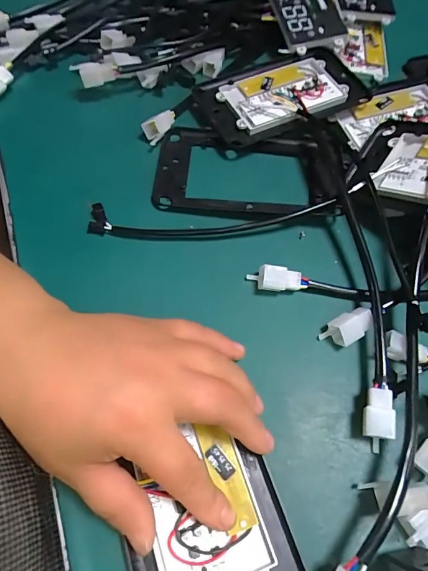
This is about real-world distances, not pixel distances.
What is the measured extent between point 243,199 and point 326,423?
0.180 meters

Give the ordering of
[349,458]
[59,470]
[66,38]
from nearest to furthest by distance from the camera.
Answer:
[59,470] < [349,458] < [66,38]

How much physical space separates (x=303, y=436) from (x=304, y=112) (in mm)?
264

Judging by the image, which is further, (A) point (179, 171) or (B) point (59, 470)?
(A) point (179, 171)

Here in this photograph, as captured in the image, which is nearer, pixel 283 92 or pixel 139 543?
pixel 139 543

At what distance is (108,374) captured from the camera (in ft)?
0.601

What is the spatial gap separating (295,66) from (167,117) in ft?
0.452

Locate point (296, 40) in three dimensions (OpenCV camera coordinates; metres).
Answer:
(0.080, -0.239, 0.365)

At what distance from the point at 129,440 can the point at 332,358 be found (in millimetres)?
153

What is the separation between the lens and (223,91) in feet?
1.151

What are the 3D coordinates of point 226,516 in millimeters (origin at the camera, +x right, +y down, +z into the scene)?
(7, 125, 203)

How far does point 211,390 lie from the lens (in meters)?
0.199

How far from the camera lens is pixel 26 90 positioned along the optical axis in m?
0.353

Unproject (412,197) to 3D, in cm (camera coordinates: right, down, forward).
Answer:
(15.2, -6.7, 28.6)

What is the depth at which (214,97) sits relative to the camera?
346 millimetres

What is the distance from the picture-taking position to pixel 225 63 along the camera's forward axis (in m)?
0.379

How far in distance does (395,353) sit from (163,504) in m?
0.173

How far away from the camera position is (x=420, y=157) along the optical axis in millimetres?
297

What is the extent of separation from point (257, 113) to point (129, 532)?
12.74 inches

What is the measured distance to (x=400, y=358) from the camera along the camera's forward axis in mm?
257

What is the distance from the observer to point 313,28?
0.363 m

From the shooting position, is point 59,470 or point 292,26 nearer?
point 59,470

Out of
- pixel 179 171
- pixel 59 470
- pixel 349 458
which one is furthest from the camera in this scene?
pixel 179 171
